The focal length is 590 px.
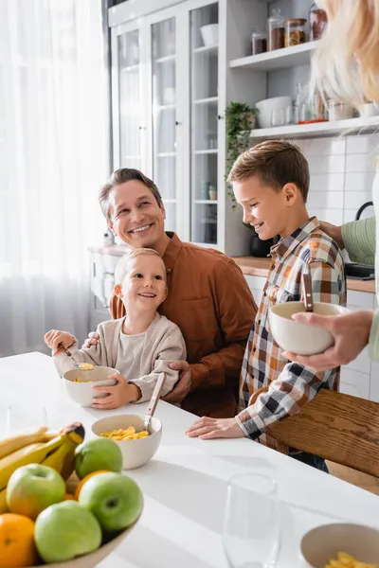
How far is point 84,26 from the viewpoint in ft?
13.5

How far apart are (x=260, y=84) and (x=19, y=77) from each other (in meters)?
1.57

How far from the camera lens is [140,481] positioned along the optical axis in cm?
105

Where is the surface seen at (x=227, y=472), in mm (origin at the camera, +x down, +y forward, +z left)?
(344, 1074, -70)

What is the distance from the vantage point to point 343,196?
337 centimetres

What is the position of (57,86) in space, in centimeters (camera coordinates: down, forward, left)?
(-134, 402, 90)

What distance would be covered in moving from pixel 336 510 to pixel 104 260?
3.34 metres

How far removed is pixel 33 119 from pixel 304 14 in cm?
184

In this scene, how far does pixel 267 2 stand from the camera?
11.5ft

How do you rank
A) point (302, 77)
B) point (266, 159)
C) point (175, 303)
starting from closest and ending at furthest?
point (266, 159), point (175, 303), point (302, 77)

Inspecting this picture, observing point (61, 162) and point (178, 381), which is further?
point (61, 162)

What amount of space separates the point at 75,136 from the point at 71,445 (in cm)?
362

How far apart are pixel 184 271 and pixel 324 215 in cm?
193

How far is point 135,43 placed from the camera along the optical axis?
4.16 meters

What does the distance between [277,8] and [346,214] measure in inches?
51.4

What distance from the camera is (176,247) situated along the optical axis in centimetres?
181

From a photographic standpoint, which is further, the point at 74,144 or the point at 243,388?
the point at 74,144

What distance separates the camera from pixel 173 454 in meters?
1.15

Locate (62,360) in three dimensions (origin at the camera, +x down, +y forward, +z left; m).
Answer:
(0.21, 1.60, 0.34)

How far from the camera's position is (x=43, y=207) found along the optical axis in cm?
405

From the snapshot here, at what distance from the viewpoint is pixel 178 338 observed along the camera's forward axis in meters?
1.63

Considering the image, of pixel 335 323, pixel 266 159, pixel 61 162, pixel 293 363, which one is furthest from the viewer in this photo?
pixel 61 162

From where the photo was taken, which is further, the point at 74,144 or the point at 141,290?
the point at 74,144
